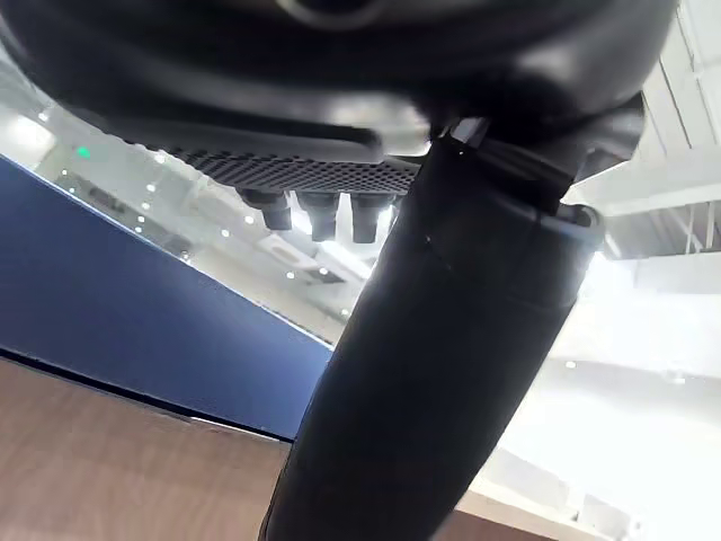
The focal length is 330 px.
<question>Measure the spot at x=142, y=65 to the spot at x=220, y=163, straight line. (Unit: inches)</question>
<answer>Approximately 1.2 in.</answer>
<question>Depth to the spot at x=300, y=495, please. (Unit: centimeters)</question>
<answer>Roughly 6.4 cm from the viewpoint.</answer>
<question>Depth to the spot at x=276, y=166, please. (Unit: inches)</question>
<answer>Roughly 2.9 in.</answer>
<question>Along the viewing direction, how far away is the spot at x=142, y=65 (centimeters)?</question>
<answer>Roughly 4.1 cm.</answer>
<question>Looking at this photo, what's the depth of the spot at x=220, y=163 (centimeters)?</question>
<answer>Roughly 7.0 cm from the viewpoint.</answer>
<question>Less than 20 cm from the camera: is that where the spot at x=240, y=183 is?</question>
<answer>yes</answer>
